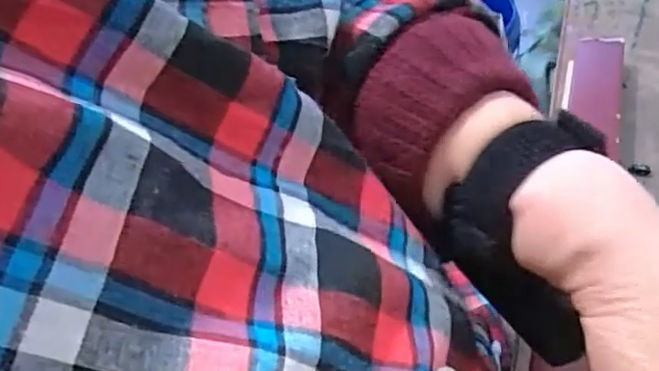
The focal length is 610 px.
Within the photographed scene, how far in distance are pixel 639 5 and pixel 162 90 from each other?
1.657ft

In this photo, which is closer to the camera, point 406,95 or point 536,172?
point 536,172

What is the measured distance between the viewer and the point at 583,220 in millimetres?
189

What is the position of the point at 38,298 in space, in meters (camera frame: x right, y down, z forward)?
(-0.056, 0.022, 0.138)

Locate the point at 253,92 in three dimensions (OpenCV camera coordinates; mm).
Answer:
(-22, -28, 192)

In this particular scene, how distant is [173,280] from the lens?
156mm

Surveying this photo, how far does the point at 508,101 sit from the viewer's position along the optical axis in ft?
0.74

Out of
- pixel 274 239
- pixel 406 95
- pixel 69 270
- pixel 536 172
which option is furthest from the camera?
pixel 406 95

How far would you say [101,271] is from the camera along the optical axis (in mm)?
145

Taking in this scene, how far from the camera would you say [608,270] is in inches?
7.13

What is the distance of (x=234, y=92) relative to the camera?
189 mm

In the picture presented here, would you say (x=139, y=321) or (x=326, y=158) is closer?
(x=139, y=321)

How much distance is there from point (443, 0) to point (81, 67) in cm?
14.3

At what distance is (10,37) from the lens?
0.16 metres

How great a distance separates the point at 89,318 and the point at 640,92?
0.44m

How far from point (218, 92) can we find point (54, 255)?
0.07 m

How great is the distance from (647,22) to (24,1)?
1.695 ft

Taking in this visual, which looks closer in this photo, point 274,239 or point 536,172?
point 274,239

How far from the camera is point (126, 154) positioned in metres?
0.16

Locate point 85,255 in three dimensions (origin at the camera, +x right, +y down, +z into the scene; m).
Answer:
(-0.050, 0.014, 0.145)

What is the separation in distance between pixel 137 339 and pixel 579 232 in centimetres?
12.8

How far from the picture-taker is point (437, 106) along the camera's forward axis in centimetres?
22.3

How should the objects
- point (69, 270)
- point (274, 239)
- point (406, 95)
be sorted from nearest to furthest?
1. point (69, 270)
2. point (274, 239)
3. point (406, 95)
